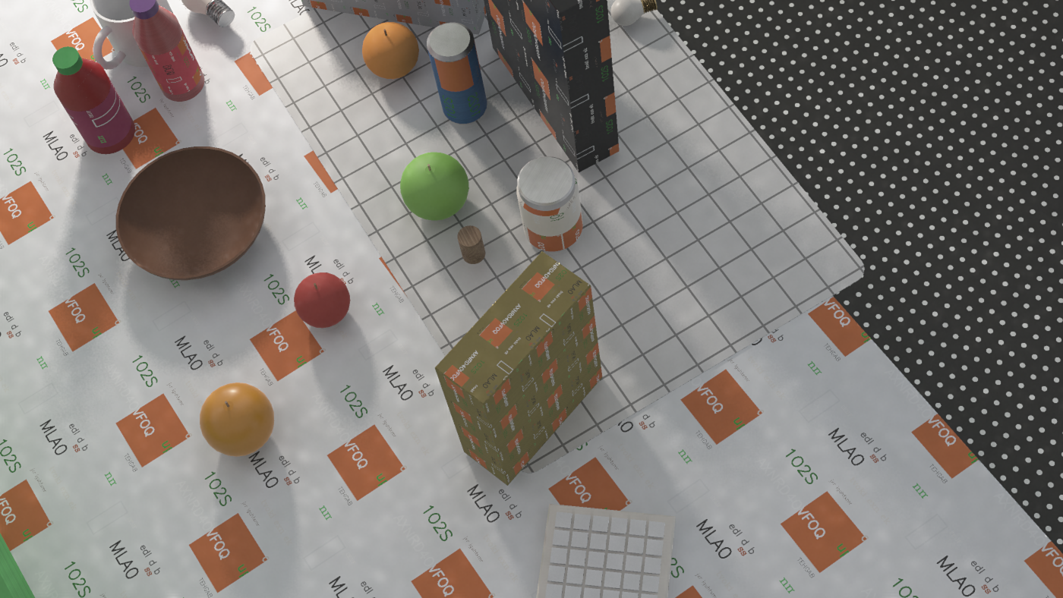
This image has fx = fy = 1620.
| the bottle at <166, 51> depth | 186 cm |
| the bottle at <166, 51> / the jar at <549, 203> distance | 50 cm |
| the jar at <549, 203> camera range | 172 cm |
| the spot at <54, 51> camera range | 200 cm |
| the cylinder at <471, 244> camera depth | 178 cm |
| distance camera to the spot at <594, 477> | 168 cm |
